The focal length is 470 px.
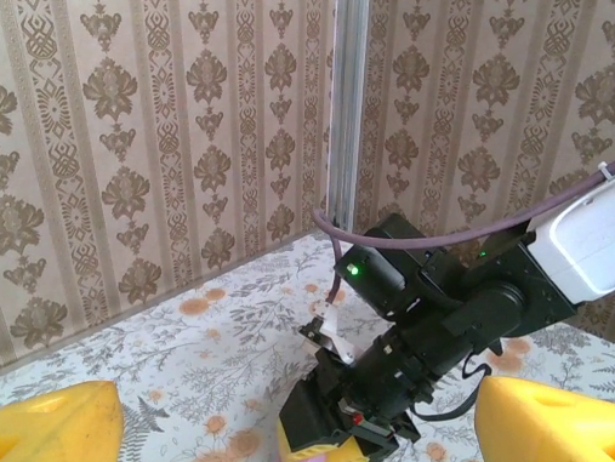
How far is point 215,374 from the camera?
1.796ft

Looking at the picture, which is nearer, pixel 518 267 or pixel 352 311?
pixel 518 267

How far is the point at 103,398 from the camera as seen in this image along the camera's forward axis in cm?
8.5

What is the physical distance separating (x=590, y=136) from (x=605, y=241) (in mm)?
416

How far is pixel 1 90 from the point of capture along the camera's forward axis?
1.565 ft

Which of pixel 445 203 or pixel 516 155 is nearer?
pixel 516 155

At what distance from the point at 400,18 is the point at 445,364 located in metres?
0.59

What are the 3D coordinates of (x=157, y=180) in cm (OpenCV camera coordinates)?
(-20.9, -7.1, 64.8)

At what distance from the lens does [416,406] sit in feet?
1.68

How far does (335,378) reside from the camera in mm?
377

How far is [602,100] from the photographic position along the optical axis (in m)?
0.60

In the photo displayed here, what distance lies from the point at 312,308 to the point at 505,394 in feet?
1.82

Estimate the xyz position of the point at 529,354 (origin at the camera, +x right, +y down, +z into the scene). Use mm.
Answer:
(276, 154, 597)

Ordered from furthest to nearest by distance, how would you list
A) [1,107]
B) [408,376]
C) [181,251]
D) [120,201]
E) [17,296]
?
[181,251] > [120,201] > [17,296] > [1,107] > [408,376]

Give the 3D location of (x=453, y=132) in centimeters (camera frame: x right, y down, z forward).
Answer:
(22.9, -15.5, 75.3)

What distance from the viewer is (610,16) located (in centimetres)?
57.1

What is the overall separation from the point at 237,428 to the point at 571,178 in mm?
541

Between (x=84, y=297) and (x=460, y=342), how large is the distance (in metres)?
0.49

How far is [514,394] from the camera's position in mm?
82

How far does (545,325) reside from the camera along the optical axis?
1.036ft

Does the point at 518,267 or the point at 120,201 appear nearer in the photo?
the point at 518,267

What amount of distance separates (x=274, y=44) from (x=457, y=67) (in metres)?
0.28

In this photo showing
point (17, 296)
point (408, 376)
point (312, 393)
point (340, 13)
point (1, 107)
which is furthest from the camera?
point (340, 13)
